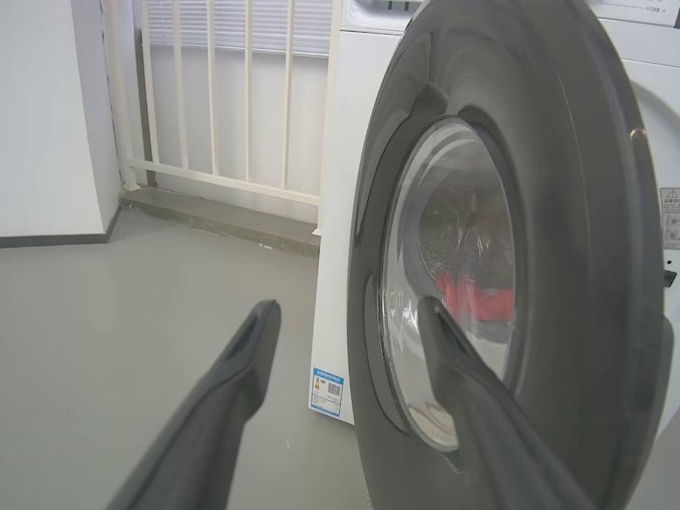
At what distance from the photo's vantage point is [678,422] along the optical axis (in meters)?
0.713

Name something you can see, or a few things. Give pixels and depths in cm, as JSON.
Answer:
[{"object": "white railing", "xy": [212, 93], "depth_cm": 121.9}]

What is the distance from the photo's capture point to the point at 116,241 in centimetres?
138.7

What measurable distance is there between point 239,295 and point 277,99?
667mm

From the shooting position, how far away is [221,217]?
4.777 feet

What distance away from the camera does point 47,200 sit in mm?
1208

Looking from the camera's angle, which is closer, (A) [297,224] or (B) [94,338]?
(B) [94,338]

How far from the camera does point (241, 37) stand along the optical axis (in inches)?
43.31

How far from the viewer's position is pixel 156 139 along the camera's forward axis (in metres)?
1.424

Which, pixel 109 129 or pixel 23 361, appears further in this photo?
pixel 109 129

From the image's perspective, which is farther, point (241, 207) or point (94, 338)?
point (241, 207)

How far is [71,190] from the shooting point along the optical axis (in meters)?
1.217

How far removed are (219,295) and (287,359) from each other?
35.4 centimetres

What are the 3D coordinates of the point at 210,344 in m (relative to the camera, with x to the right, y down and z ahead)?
(-0.321, 0.223, 0.880)

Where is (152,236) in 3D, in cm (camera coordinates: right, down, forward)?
(-76.7, -7.8, 144.7)

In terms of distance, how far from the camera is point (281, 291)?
3.706ft

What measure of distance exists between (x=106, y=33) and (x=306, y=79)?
29.51 inches

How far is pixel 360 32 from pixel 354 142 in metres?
0.134
